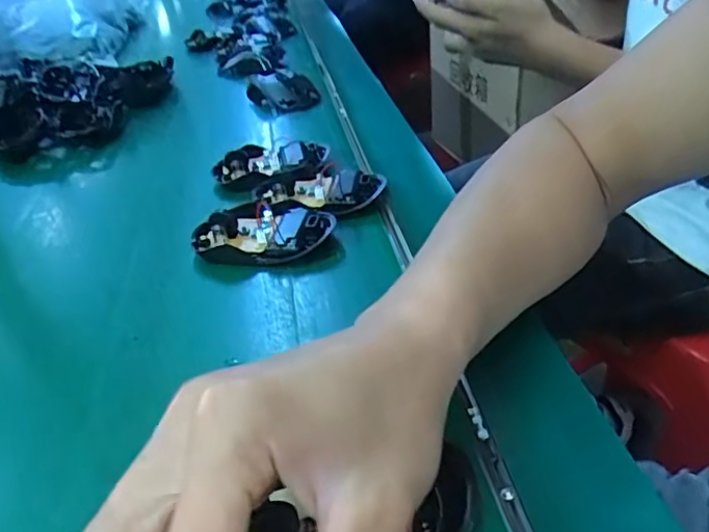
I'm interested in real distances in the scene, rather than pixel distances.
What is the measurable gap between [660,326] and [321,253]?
480mm

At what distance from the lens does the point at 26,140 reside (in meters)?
0.623

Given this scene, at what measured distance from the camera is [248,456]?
0.159 meters

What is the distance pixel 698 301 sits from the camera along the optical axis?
0.664 metres

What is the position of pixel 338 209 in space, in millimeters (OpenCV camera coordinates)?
(-11, -40, 422)

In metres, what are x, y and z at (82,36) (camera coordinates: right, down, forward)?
(-0.413, -0.348, 0.916)

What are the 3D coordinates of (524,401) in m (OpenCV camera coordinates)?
(0.127, 0.101, 0.450)

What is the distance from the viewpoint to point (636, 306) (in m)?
0.663

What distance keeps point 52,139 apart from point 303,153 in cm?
30.7

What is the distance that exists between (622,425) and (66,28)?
3.236ft

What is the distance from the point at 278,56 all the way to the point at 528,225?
0.582m

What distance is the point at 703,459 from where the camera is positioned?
682mm

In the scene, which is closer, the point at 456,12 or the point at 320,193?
the point at 320,193

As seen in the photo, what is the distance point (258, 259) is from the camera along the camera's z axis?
1.263 ft

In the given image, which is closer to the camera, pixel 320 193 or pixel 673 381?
pixel 320 193

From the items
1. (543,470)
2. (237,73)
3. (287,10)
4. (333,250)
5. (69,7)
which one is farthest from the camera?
(287,10)

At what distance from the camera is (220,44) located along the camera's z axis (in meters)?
0.875

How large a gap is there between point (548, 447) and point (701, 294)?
33.7cm

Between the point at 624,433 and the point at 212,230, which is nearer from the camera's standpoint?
the point at 212,230

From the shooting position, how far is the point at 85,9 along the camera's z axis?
3.156 feet

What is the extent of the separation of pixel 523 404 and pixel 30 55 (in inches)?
32.70

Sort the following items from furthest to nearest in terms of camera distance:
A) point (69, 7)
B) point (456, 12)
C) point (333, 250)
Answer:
1. point (69, 7)
2. point (456, 12)
3. point (333, 250)

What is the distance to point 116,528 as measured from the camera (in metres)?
0.167
